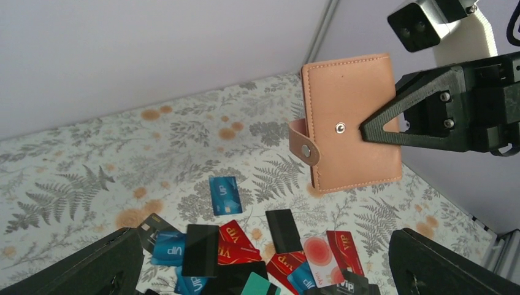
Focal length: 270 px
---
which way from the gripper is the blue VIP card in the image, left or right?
left
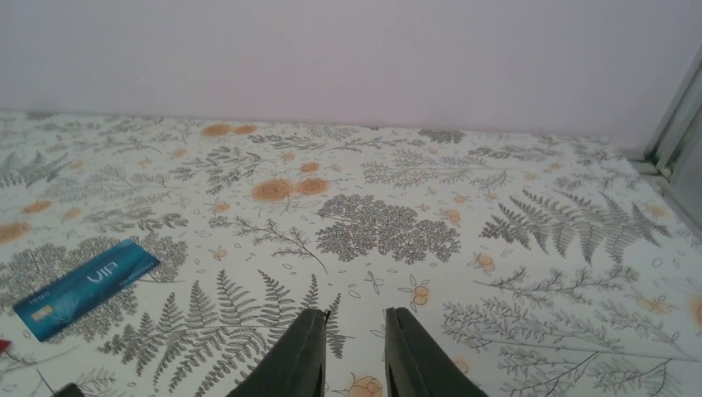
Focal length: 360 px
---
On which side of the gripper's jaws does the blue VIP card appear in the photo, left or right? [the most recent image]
left
